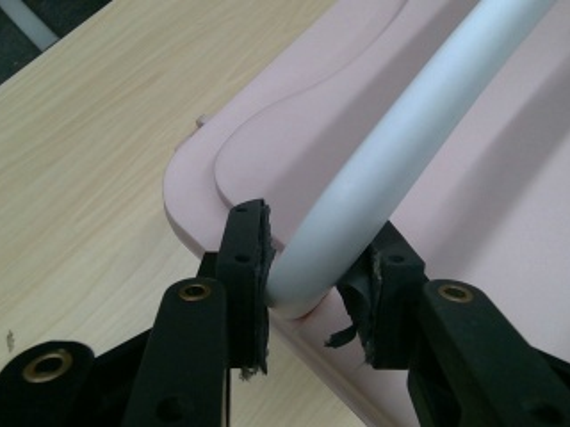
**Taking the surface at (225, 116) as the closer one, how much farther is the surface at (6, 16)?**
112.7 cm.

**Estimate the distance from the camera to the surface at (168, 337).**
5.9 cm.

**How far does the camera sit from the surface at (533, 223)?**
14.3 cm.

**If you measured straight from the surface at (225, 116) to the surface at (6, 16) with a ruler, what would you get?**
159.6 cm.

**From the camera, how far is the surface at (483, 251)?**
12.4 cm.

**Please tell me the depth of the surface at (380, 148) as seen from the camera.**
7.6 cm.

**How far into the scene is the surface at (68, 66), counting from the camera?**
36.7 cm.

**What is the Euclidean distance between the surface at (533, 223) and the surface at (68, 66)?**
40.4 cm.

